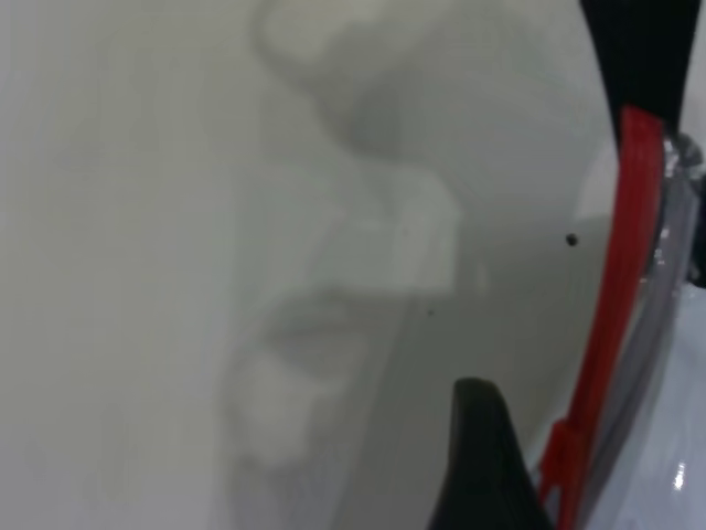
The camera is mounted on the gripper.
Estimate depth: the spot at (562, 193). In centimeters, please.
26.7 centimeters
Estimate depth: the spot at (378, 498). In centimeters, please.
25.6 centimeters
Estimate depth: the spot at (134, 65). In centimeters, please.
27.5 centimeters
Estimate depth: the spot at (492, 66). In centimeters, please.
27.5 centimeters
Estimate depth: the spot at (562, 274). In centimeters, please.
26.5 centimeters
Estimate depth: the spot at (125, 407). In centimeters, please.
25.9 centimeters
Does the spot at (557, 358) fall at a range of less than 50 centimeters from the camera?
yes
